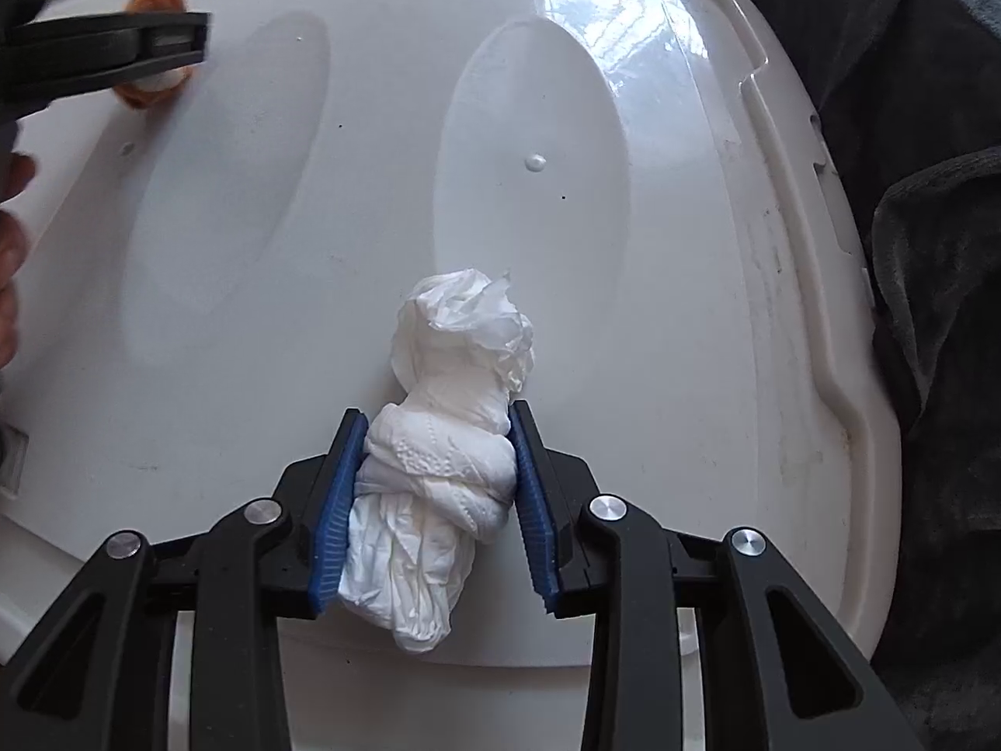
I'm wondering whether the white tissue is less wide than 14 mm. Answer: No.
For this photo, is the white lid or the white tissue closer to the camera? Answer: The white tissue.
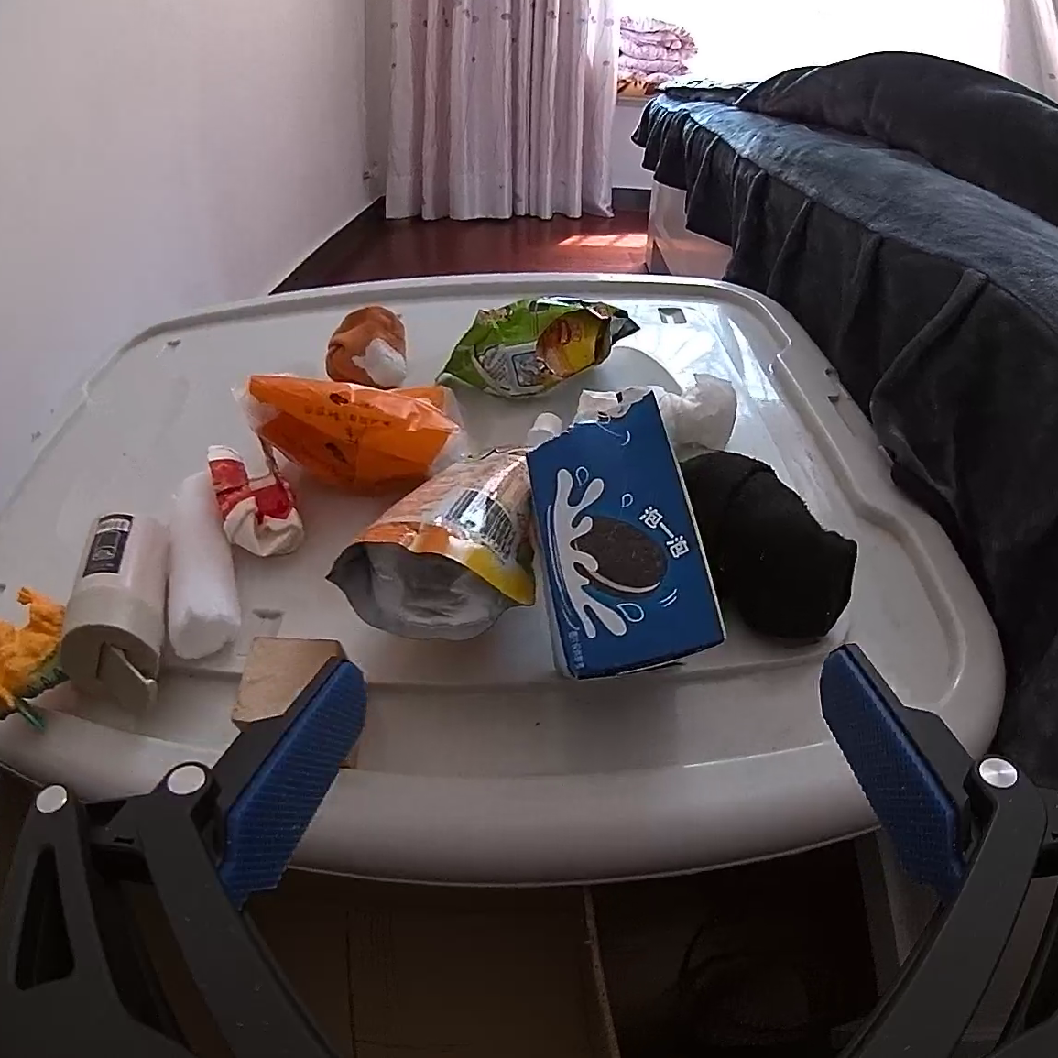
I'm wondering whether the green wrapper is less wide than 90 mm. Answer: Yes.
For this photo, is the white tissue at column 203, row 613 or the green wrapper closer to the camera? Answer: The white tissue.
